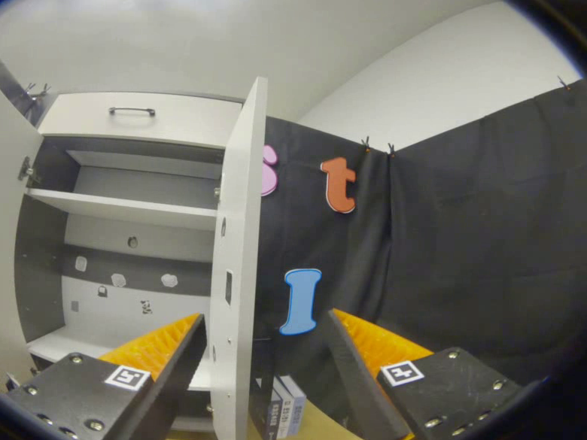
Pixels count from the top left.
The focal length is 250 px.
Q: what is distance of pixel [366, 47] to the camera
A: About 127 cm.
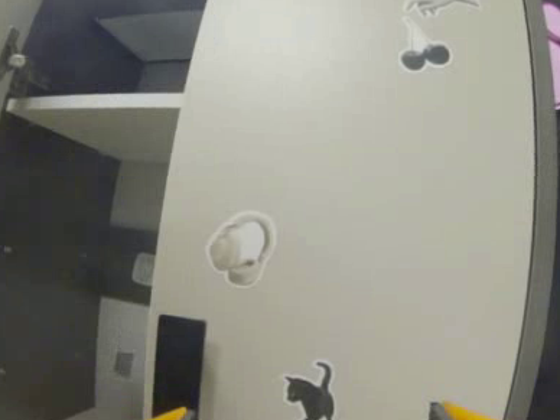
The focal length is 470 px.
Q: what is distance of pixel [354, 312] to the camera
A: About 27 cm.
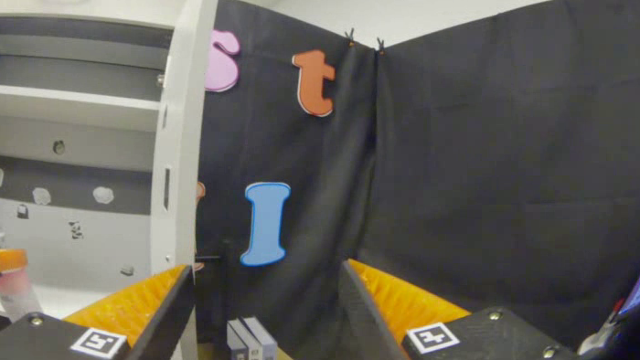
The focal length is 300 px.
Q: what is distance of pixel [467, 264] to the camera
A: About 75 cm.
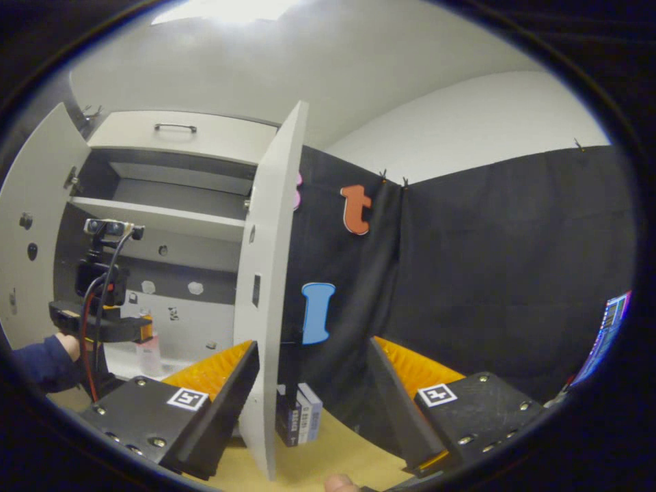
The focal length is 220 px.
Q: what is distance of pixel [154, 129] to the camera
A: About 32 cm.
